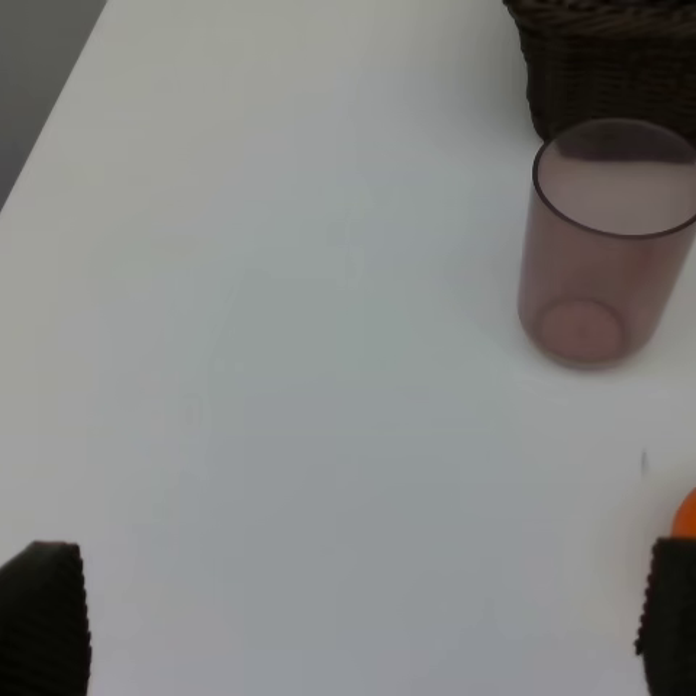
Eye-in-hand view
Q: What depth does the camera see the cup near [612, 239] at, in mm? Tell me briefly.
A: The range from the camera to the cup near [612, 239] is 309 mm.
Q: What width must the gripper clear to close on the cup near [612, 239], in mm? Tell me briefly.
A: A grasp on the cup near [612, 239] requires a jaw opening of about 60 mm.
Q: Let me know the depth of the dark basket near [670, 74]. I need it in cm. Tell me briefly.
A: The dark basket near [670, 74] has a depth from the camera of 39.0 cm.
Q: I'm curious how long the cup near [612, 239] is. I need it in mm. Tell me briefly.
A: The estimated length of the cup near [612, 239] is 104 mm.
